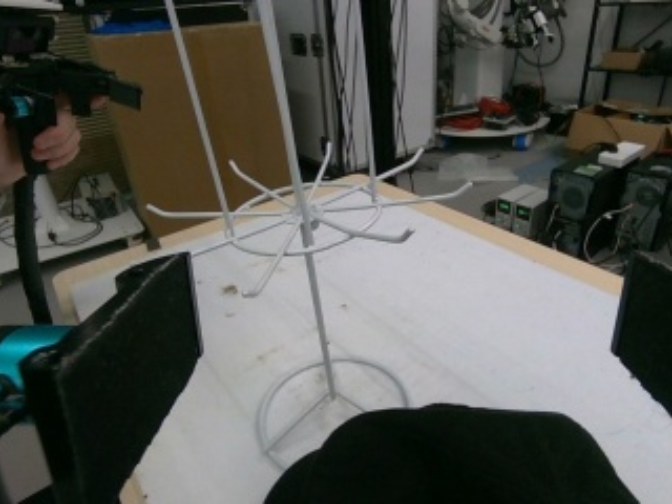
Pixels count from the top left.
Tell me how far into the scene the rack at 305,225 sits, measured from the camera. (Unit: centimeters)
28.6 centimeters.
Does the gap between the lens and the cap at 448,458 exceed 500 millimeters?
No.
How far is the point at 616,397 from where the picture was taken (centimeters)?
38.5 centimeters.
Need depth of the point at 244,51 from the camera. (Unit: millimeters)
2000 millimeters.
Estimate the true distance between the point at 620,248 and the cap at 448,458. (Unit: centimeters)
186.3 centimeters.
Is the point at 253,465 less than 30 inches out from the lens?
Yes.
